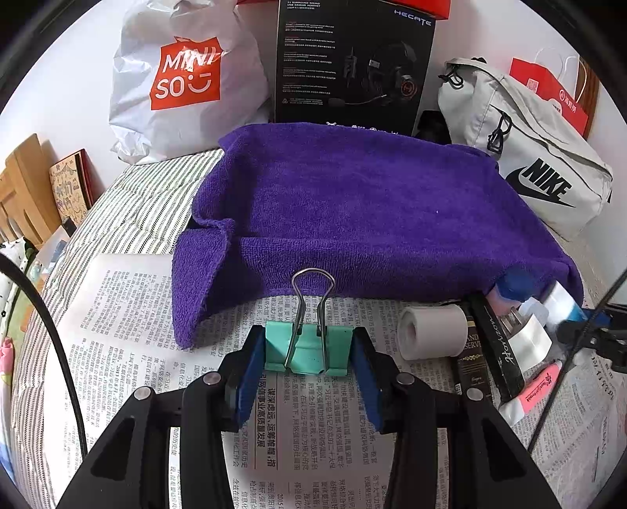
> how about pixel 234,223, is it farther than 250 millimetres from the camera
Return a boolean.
False
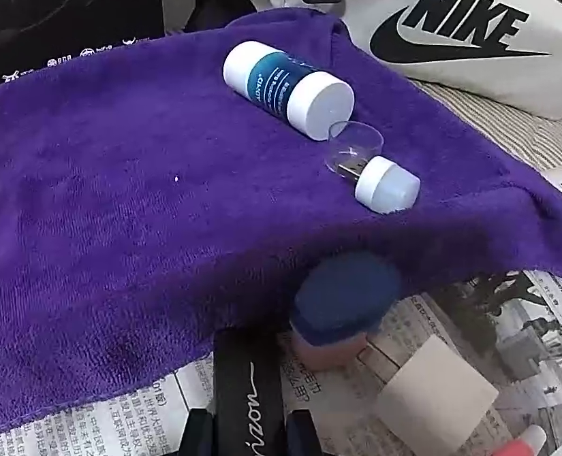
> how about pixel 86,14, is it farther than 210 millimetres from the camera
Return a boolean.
True
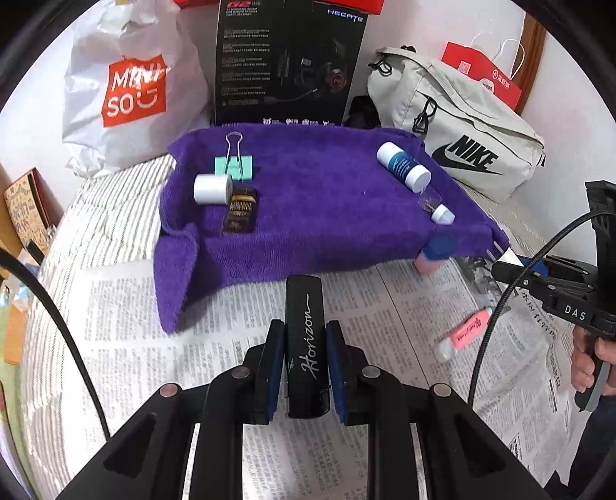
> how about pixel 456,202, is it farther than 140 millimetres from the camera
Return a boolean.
True
